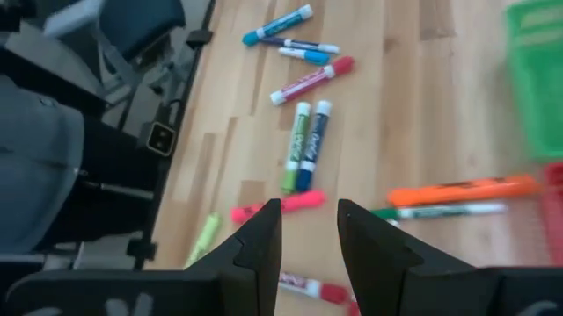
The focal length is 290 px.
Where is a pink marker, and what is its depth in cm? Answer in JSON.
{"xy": [340, 67], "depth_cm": 37.2}
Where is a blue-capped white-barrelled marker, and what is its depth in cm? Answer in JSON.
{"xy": [315, 57], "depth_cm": 39.8}
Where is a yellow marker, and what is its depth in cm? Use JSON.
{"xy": [206, 238], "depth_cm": 36.7}
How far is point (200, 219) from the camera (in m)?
0.400
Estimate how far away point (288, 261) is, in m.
0.328
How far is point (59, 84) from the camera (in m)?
1.699
